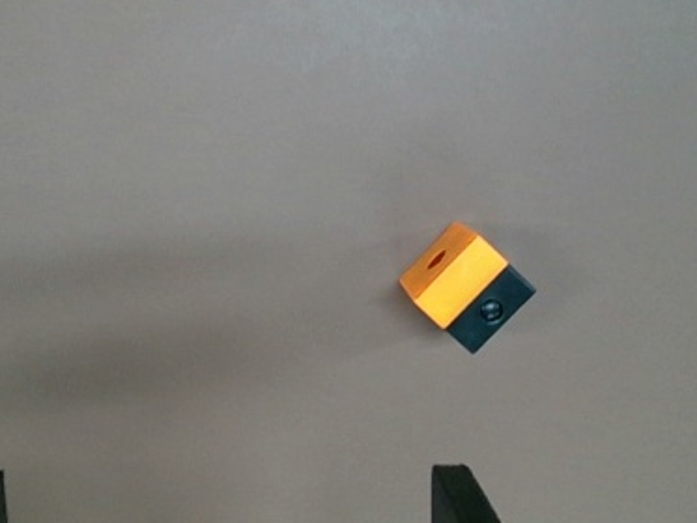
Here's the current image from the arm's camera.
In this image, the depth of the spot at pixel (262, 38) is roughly 23.1in.
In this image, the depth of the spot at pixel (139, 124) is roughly 23.3in.
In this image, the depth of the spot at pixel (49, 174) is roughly 23.3in.
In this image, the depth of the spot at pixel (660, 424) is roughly 27.4in.
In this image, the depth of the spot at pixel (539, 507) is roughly 27.7in.
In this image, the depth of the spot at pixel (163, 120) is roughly 23.4in.
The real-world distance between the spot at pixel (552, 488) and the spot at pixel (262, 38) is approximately 19.0in.
